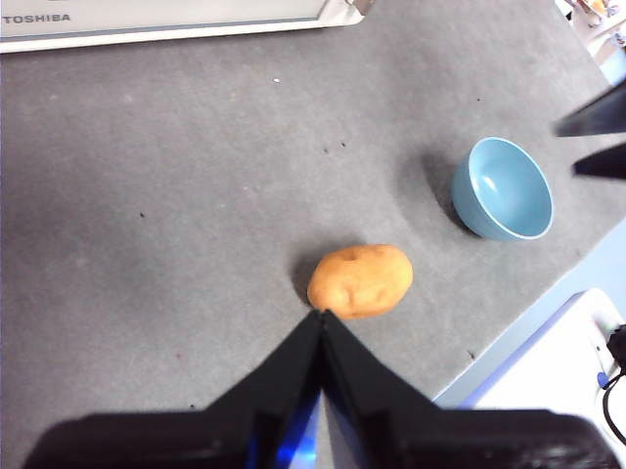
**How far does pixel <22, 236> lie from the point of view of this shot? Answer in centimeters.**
30.5

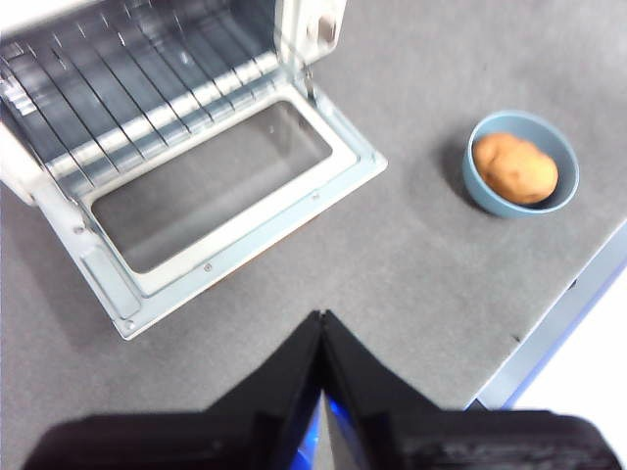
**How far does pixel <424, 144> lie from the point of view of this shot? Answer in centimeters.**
52.2

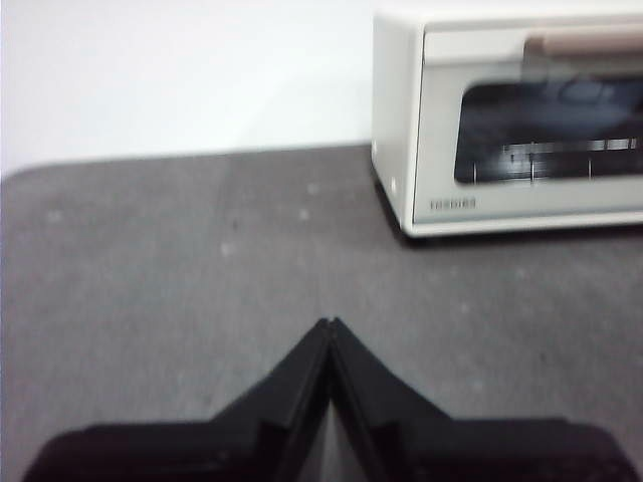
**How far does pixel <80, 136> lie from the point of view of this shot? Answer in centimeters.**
69.4

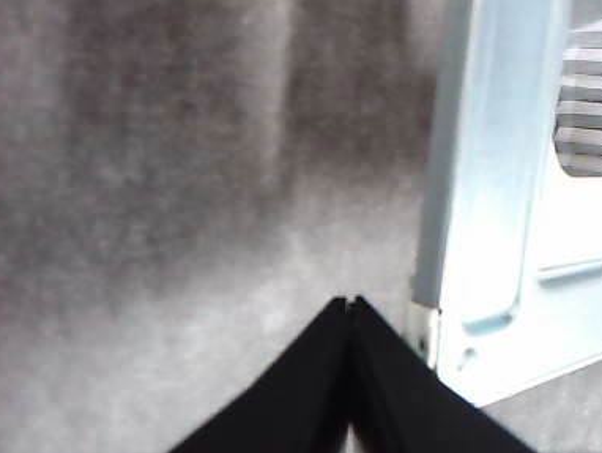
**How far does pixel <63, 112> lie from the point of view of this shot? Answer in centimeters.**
11.6

